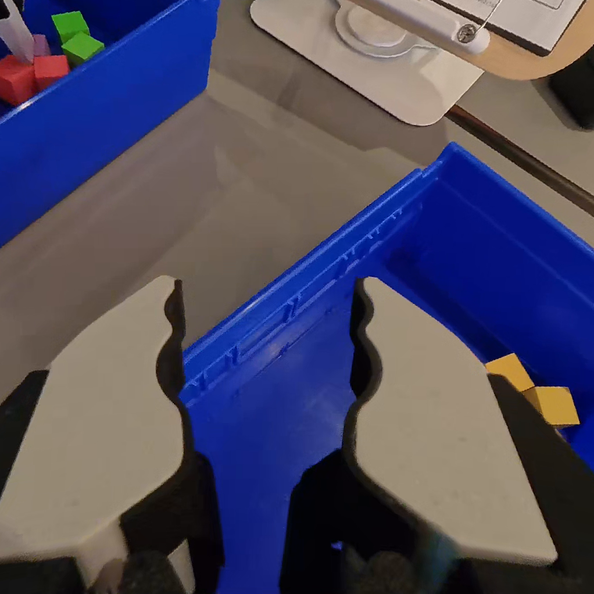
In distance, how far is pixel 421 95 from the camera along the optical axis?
46.9cm

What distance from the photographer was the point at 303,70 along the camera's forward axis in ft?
1.523

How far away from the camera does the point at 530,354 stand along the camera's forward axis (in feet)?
1.148

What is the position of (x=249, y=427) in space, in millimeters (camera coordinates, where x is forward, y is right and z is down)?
(302, -32, 86)

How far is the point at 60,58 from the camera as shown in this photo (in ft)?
1.241

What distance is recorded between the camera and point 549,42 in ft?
1.116

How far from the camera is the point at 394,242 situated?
0.350 m

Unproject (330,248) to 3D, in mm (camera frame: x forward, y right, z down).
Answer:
(258, 17, -26)

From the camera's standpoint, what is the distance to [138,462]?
0.071 metres

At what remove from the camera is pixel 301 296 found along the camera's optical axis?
0.277 meters

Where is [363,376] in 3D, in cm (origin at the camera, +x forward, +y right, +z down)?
(10.2, 1.4, 1.8)

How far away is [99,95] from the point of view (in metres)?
0.309
